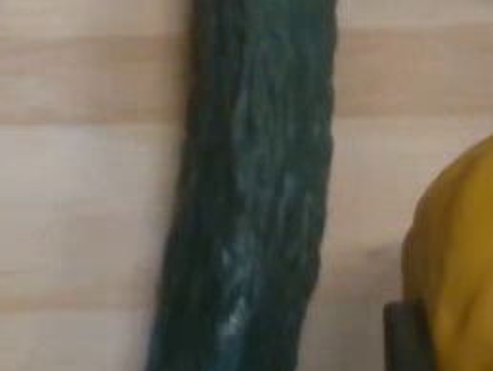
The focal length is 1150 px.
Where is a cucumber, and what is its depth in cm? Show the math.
Position in the image: (239, 272)
Opposite edges: (189, 101), (332, 115)
Apparent span = √((332 - 189)² + (115 - 101)²) = 144 px
Actual span ≈ 3.4 cm
Depth = focal length · actual span / apparent span = 1150 · 3.4 / 144 = 27.2 cm
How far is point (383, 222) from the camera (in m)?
0.28
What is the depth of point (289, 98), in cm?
26.1
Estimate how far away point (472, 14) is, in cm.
29.2
